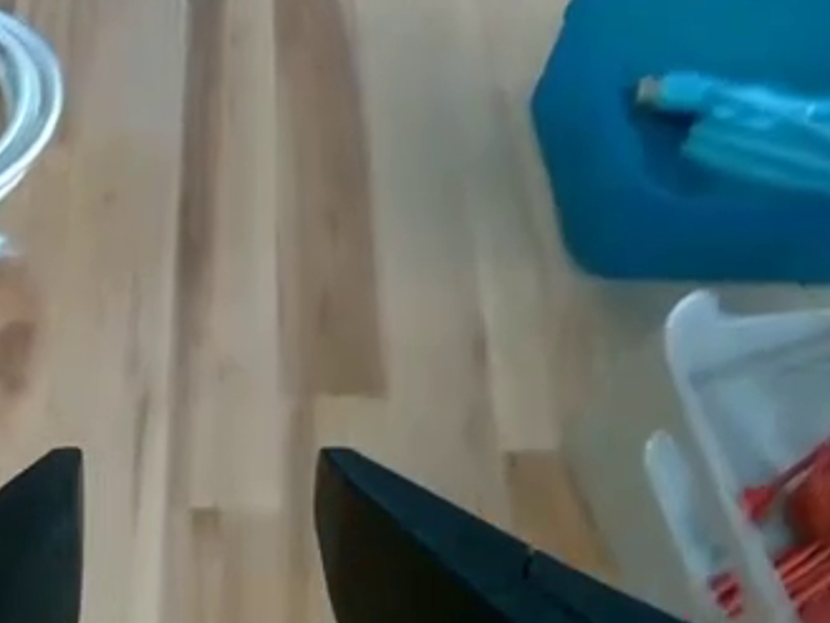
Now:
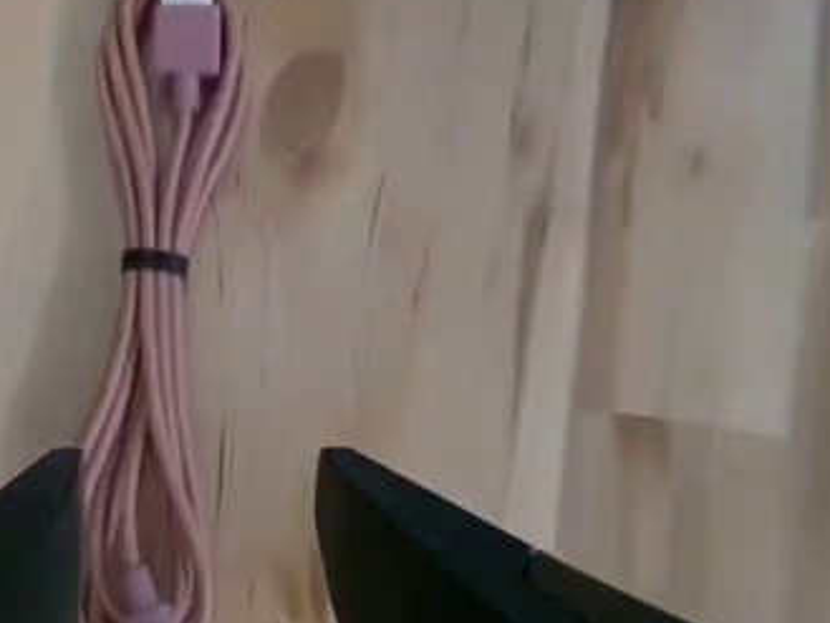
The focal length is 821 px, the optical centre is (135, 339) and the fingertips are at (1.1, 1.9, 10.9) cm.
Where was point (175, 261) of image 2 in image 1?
out of view
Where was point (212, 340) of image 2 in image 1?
out of view
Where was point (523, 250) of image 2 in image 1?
[135, 423]
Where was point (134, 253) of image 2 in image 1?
out of view
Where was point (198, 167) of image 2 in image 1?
out of view
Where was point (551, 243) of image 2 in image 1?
[150, 417]
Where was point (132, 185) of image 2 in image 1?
out of view
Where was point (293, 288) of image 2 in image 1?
[6, 453]
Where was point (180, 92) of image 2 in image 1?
out of view
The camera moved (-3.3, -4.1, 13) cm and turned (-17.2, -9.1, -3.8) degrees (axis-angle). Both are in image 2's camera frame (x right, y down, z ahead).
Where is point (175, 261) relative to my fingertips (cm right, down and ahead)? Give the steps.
Match in image 1: out of view, so can't triangulate
Depth by eye ≈ 17.7 cm
Right of the camera = (x − centre x) × depth ÷ focal length = (175 − 135) × 17.7 ÷ 821 = 0.9 cm
Down from the camera = (y − centre y) × depth ÷ focal length = (261 − 339) × 17.7 ÷ 821 = -1.7 cm
From the fingertips = (right, down, depth) − fingertips = (0.9, -1.7, 17.7) − (1.1, 1.9, 10.9) = (-0.2, -3.6, 6.8) cm
Between the fingers? no
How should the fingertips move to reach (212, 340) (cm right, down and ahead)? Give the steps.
Match in image 1: out of view, so can't triangulate
Depth by eye ≈ 18.1 cm
Right of the camera = (x − centre x) × depth ÷ focal length = (212 − 135) × 18.1 ÷ 821 = 1.7 cm
Down from the camera = (y − centre y) × depth ÷ focal length = (340 − 339) × 18.1 ÷ 821 = 0.0 cm
From the fingertips = (right, down, depth) − fingertips = (1.7, 0.0, 18.1) − (1.1, 1.9, 10.9) = (0.6, -1.9, 7.2) cm
Between the fingers? no
